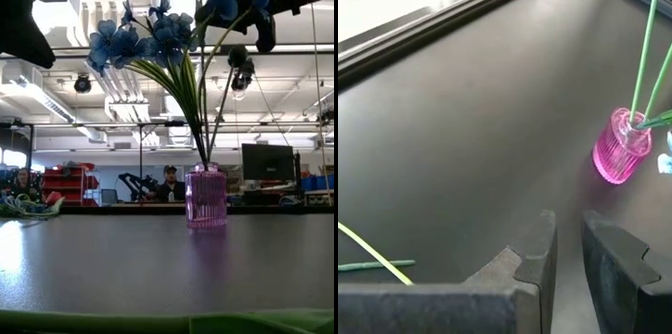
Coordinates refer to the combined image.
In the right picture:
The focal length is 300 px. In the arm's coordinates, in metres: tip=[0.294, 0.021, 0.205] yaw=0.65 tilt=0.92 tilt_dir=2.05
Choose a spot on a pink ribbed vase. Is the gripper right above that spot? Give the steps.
Pink ribbed vase: pixel (621, 147)
Going straight down, the gripper lands at: (508, 305)
Gap right in the picture ≈ 0.108 m
Gap up in the picture ≈ 0.152 m
Picture right, in the arm's axes = (cos(yaw), sin(yaw)) = (cos(0.65), sin(0.65)) = (0.796, 0.605)
Picture up, in the arm's axes = (-sin(yaw), cos(yaw)) = (-0.605, 0.796)
Move = gap right * picture right + gap up * picture up = 0.108 * (0.796, 0.605) + 0.152 * (-0.605, 0.796) = (-0.006, 0.186) m
Goal = tip + move = (0.294, 0.021) + (-0.006, 0.186) = (0.288, 0.207) m
Length of the move = sqrt((-0.006)^2 + 0.186^2) = 0.186 m
Lined up (within 0.02 m)? 0.186 >= 0.02, so no
